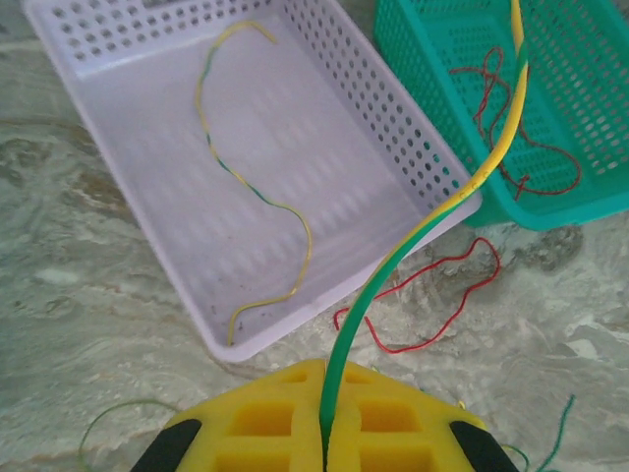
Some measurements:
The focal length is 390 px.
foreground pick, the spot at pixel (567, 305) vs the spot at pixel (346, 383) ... The spot at pixel (346, 383).
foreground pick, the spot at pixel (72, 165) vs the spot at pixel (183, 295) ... The spot at pixel (183, 295).
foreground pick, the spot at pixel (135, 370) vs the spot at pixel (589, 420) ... The spot at pixel (135, 370).
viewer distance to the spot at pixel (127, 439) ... 290 mm.
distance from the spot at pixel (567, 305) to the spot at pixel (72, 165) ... 515 mm.
